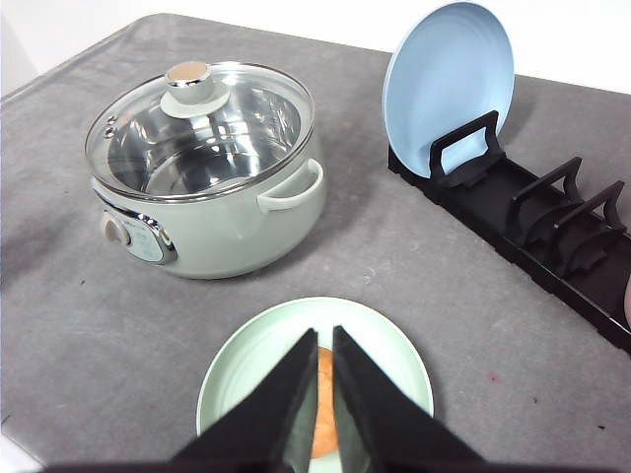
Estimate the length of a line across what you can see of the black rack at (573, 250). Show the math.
Physical size ≈ 13.4 cm
Opposite edges: (505, 257), (581, 160)
Size in the image = √((581 - 505)² + (257 - 160)²) = 123 px
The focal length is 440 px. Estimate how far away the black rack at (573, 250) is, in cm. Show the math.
Depth = focal length × physical size / size in the image = 440 × 13.4 / 123 = 47.9 cm
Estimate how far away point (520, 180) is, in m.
0.56
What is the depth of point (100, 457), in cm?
38.9
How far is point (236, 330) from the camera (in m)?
0.46
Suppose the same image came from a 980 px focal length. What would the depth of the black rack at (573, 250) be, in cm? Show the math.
Depth = focal length × physical size / size in the image = 980 × 13.4 / 123 = 106.8 cm
